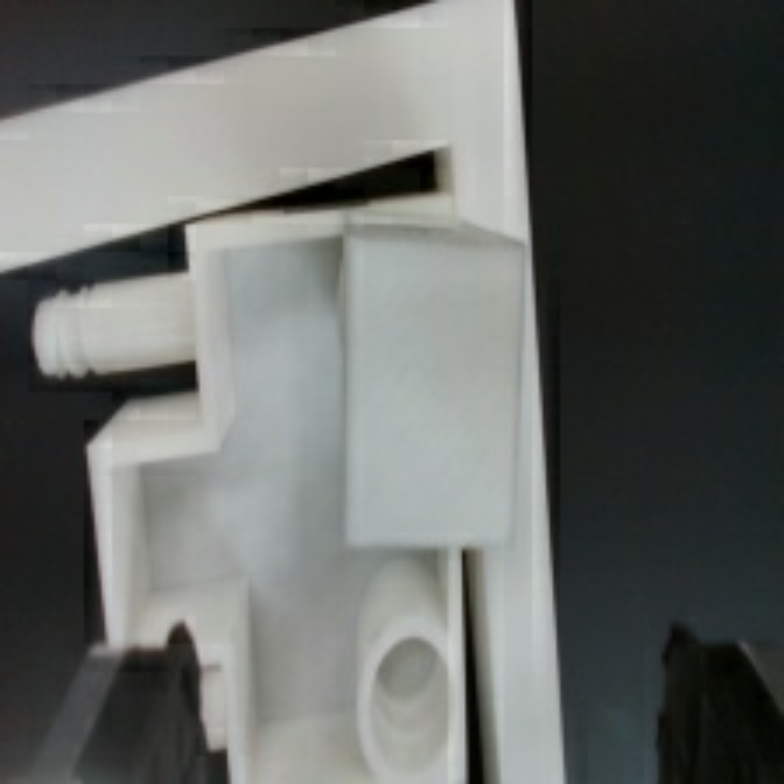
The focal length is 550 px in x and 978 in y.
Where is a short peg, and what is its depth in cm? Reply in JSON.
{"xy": [78, 337], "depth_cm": 16.0}
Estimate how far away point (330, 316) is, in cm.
17.9
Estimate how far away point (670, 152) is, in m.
0.183
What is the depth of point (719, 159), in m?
0.185
